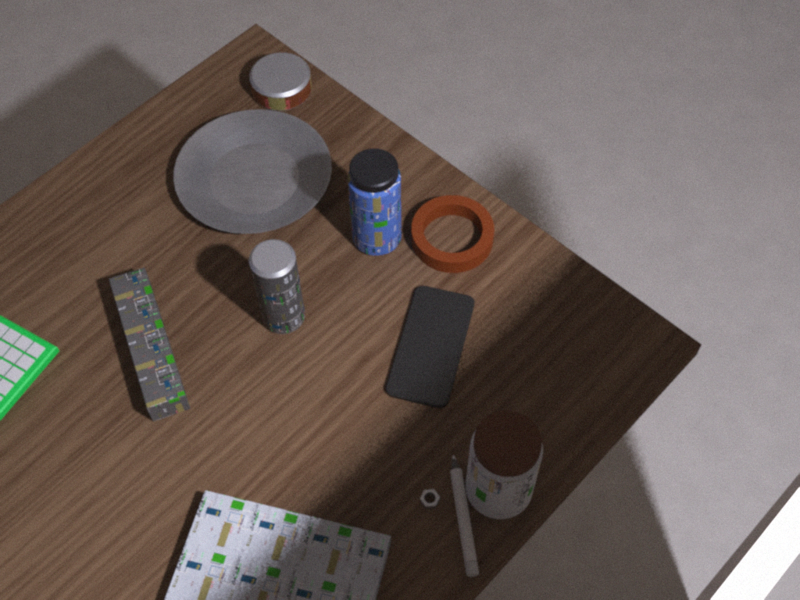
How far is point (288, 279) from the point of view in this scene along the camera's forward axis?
1.20 metres

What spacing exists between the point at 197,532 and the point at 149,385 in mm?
185

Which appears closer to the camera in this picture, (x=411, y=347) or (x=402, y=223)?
(x=411, y=347)

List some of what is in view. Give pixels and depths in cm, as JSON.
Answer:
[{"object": "phone", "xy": [430, 347], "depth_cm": 127.2}]

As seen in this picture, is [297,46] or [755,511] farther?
[297,46]

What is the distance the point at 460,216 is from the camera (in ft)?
4.54

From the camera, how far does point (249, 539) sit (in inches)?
44.65

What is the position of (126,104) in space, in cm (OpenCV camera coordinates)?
(-65.0, -46.6, 250.9)

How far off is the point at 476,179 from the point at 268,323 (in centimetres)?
119.4

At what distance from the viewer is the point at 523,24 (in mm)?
2637

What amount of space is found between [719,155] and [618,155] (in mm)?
232

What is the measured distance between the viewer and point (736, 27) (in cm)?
262.5

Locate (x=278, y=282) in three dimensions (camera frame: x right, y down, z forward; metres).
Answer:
(-0.137, -0.020, 1.189)

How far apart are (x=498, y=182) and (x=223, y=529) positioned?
1402 millimetres

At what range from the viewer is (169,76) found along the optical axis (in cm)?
255.6

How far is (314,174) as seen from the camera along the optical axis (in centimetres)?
140.5

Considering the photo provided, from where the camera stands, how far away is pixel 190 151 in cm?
141.9

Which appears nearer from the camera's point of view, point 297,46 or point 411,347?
point 411,347
